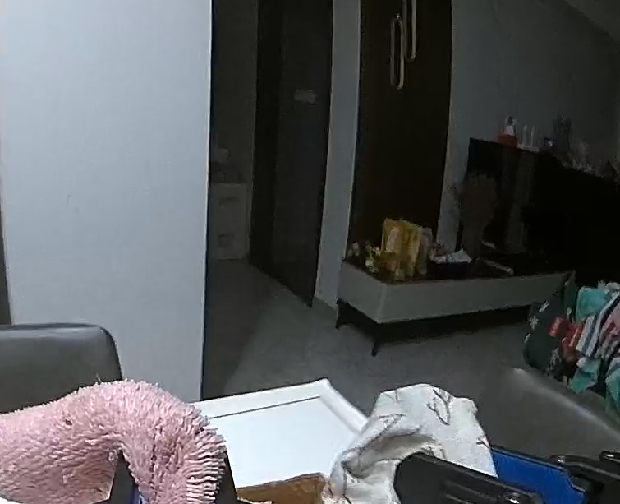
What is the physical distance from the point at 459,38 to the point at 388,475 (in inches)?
120.86

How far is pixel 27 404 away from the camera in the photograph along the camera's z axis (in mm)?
544

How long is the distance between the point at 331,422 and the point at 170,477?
0.589m

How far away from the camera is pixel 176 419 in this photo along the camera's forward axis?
0.102 m

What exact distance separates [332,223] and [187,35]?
1.669m

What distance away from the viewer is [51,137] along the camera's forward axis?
1.153 m

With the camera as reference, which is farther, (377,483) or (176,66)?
(176,66)

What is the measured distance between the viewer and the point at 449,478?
5.33 inches

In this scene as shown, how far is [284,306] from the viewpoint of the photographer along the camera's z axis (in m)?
3.016

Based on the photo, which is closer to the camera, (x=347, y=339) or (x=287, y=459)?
(x=287, y=459)

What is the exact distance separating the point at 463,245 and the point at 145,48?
213.3 cm

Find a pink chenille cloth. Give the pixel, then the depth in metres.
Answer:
(128, 435), 0.103 metres

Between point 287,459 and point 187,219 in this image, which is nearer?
point 287,459

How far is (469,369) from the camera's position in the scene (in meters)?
2.517

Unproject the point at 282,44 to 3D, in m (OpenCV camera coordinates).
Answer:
(-0.107, -1.357, 3.134)

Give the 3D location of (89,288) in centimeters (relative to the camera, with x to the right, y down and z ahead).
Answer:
(-60.8, 9.5, 130.8)

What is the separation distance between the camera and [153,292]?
4.641 feet

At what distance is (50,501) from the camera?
0.367ft
